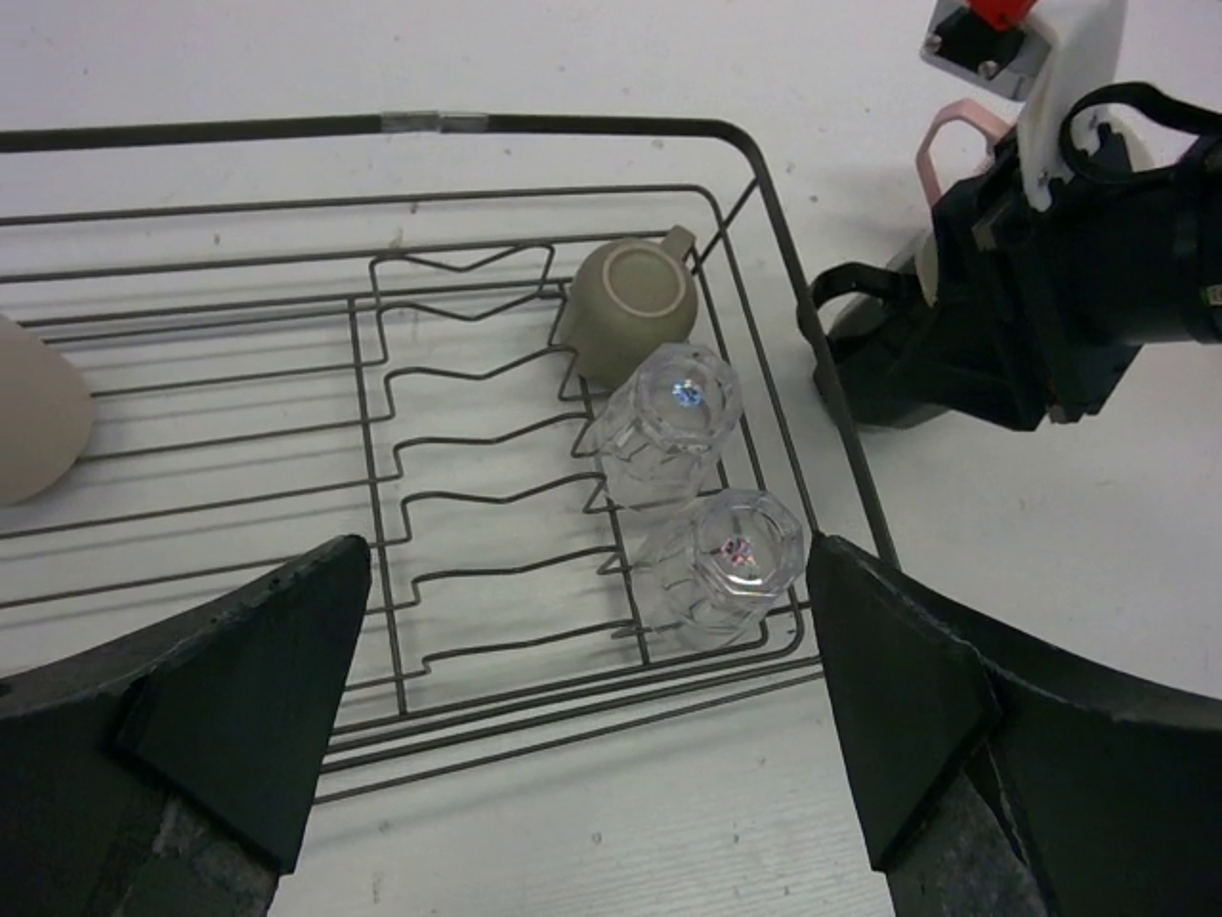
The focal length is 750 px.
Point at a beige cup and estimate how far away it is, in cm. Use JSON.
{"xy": [29, 411], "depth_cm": 28.8}
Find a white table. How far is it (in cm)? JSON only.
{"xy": [287, 58], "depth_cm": 44.8}
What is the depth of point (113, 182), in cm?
39.7
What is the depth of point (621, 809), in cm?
33.8
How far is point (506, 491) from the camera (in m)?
0.379
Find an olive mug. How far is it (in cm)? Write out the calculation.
Position in the image: (636, 306)
Opposite edges: (566, 347), (682, 264)
Size in the image = sqrt((682 - 566)^2 + (347 - 264)^2) = 143 px
Actual size ≈ 6.9 cm
Depth = focal length * actual size / size in the image = 750 * 6.9 / 143 = 36.2 cm
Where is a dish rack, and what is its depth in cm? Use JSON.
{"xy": [382, 130], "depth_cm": 31.0}
